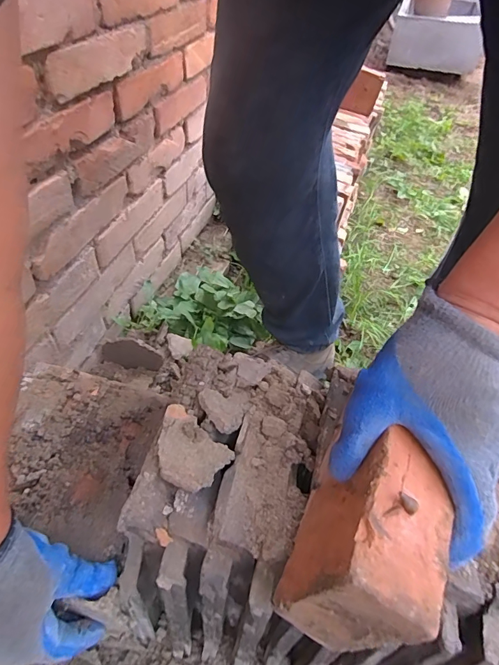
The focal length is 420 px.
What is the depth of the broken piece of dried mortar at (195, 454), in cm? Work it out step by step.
Edges: (166, 409), (229, 464)
True size ≈ 7.6 cm
Size in pixels = √((229 - 166)² + (464 - 409)²) = 84 px
Distance from the camera = focal length × true size / size in pixels = 420 × 7.6 / 84 = 38.0 cm
